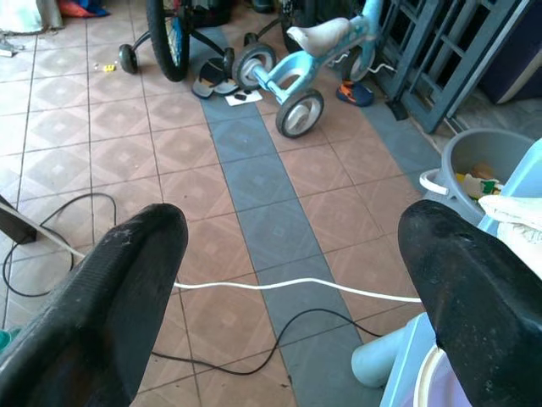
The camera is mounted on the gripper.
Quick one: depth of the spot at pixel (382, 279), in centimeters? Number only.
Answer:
91.1
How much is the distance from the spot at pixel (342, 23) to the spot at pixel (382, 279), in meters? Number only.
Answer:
0.808
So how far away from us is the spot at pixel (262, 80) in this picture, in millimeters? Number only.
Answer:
1188
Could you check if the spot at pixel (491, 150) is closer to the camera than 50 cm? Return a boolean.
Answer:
False
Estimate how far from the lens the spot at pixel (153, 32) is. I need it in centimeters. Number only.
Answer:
99.8
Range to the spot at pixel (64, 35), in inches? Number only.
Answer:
54.6
